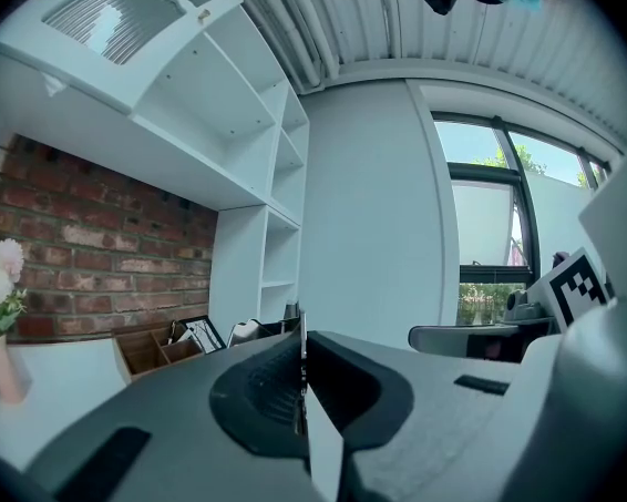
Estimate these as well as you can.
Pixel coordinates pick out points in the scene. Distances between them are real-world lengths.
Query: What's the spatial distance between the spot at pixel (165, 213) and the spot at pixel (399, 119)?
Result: 1536 millimetres
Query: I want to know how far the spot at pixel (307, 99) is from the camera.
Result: 1272 millimetres
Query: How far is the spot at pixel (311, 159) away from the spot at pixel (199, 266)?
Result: 1026 millimetres
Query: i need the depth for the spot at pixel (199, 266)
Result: 582 millimetres
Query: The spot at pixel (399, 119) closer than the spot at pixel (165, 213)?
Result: No
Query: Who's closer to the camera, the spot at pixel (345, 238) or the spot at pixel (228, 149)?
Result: The spot at pixel (228, 149)
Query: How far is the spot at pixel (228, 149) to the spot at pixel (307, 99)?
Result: 1280 millimetres
